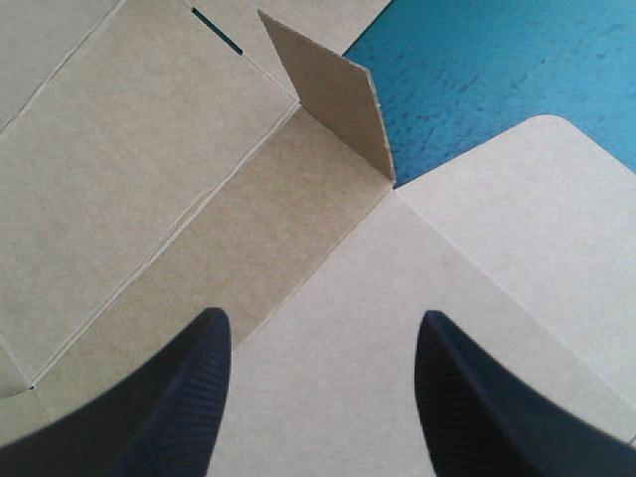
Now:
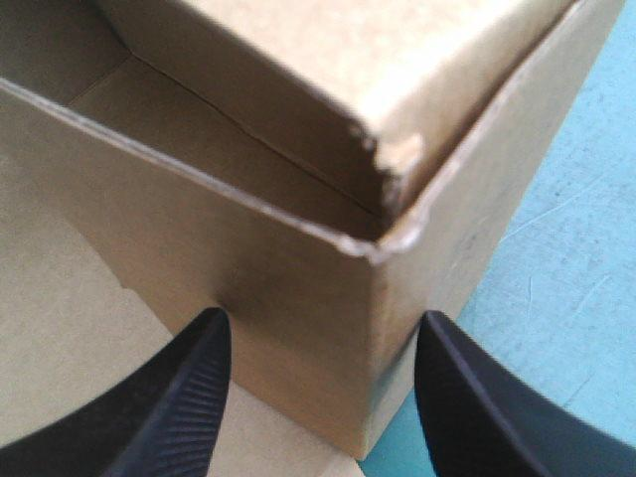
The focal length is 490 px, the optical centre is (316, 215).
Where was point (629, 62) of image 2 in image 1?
out of view
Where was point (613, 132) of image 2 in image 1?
out of view
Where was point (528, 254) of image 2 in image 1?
[598, 290]
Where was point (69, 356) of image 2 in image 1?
hidden
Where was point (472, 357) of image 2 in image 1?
on the gripper
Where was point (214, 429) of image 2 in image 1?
on the gripper
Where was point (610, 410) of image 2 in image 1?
out of view
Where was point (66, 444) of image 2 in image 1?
on the gripper
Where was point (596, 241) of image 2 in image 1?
out of view
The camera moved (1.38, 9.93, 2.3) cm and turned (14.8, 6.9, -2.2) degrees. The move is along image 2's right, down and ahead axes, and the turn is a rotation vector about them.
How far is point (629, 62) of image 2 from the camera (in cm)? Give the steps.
Match in image 1: out of view, so can't triangulate
Estimated depth ≈ 29.3 cm
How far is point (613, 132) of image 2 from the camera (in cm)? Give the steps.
Match in image 1: out of view, so can't triangulate
Estimated depth ≈ 27.4 cm
